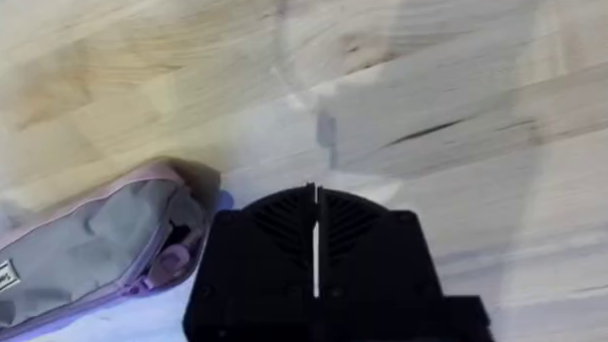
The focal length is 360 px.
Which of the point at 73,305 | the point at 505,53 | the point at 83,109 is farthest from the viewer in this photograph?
the point at 83,109

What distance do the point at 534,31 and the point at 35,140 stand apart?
0.40 meters

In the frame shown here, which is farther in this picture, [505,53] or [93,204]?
[93,204]

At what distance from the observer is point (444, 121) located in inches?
10.32

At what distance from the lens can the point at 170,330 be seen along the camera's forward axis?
401 millimetres

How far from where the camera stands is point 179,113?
0.29 meters

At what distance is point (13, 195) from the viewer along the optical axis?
35.8 centimetres

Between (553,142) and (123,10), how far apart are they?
325 millimetres

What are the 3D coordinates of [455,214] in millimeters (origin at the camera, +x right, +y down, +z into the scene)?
(122, 35, 292)

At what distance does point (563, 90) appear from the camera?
0.24 m

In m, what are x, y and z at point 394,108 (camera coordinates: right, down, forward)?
(0.066, -0.046, 0.264)

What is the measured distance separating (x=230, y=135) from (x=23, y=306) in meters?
0.20

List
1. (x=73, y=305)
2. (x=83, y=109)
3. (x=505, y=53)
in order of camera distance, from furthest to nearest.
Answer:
(x=83, y=109), (x=73, y=305), (x=505, y=53)

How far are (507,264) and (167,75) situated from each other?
0.32 m

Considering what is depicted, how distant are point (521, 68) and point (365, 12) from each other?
0.365ft

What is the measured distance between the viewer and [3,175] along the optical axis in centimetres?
34.9

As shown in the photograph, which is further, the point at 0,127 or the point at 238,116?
the point at 0,127

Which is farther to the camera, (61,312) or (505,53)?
(61,312)

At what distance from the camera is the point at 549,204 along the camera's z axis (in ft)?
0.91

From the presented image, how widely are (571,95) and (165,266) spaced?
314 mm

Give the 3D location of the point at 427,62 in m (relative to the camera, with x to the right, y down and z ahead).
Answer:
(0.085, -0.075, 0.247)

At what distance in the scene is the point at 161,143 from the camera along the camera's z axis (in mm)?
307

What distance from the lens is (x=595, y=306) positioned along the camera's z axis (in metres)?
0.31
